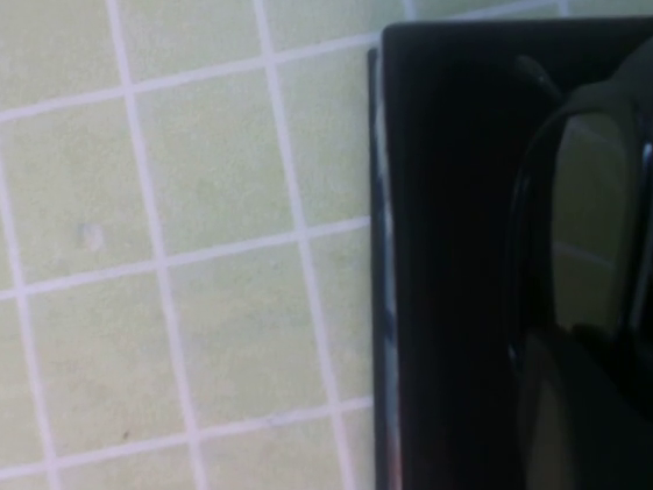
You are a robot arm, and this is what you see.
The actual distance between pixel column 13, row 111 and pixel column 148, row 155 is close to four centimetres.
The range from the camera to pixel column 339, row 38 is twenty-one centimetres.
Pixel column 356, row 193 lies at roughly twenty-one centimetres from the camera.
Seen from the camera, pixel column 148, row 155 lies at a depth of twenty-one centimetres.
As far as I can tell, pixel column 397, row 101 is seventeen centimetres from the camera.
Pixel column 18, row 203 lies at a distance from pixel column 204, row 419 of about eight centimetres.
In this image, the depth of pixel column 13, row 111 is roughly twenty-one centimetres.
